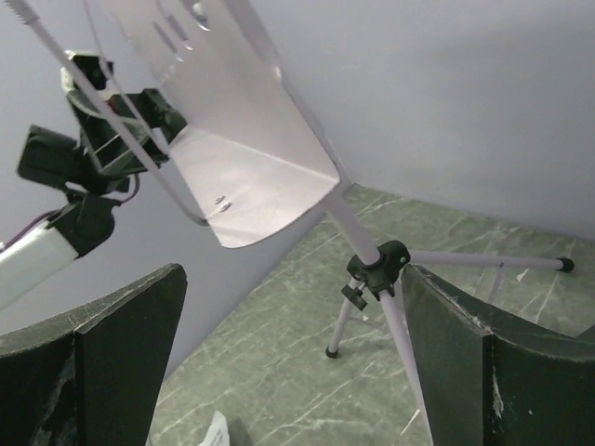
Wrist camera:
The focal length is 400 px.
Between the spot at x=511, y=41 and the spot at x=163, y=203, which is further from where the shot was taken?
The spot at x=163, y=203
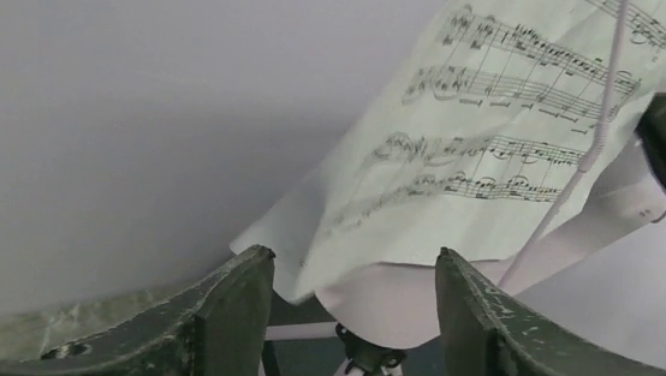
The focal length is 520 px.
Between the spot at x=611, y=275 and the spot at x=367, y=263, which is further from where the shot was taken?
The spot at x=611, y=275
